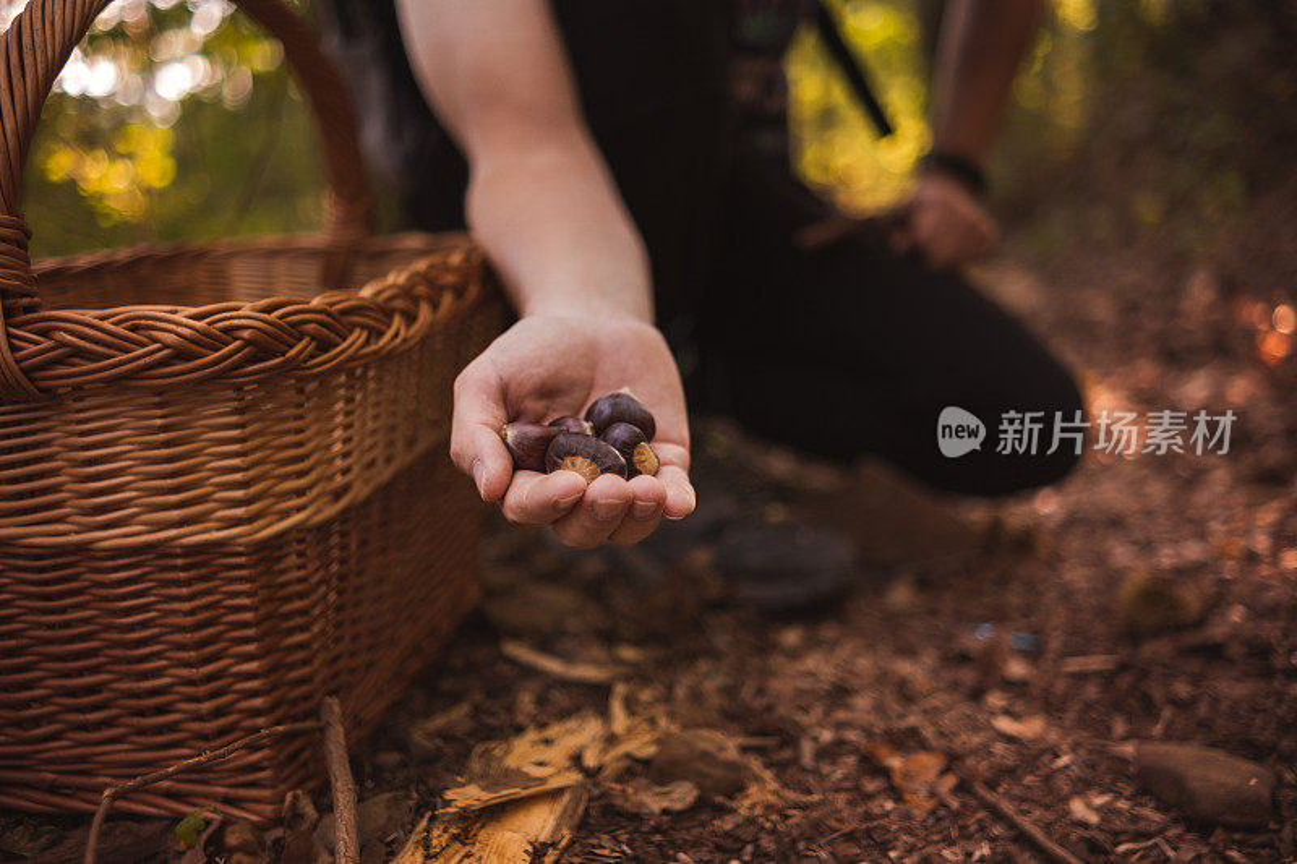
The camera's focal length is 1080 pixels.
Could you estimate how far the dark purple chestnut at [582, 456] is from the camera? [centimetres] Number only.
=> 44.7
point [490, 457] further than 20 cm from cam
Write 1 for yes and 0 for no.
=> 1
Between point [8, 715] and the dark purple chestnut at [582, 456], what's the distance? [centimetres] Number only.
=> 27.8
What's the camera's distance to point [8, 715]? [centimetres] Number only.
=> 47.1
